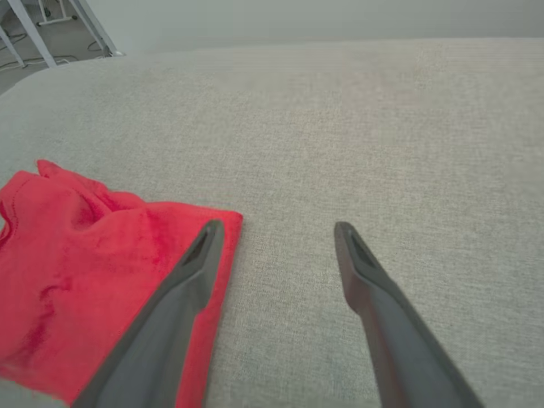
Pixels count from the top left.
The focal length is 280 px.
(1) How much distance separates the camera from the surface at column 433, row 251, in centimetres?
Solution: 19 cm
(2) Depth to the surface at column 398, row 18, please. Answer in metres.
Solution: 0.50 m
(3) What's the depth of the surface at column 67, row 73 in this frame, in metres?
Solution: 0.48 m
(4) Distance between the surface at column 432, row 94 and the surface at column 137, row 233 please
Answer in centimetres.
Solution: 30 cm
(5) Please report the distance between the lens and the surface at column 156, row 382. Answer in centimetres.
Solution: 6 cm
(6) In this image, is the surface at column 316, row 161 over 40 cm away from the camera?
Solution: No
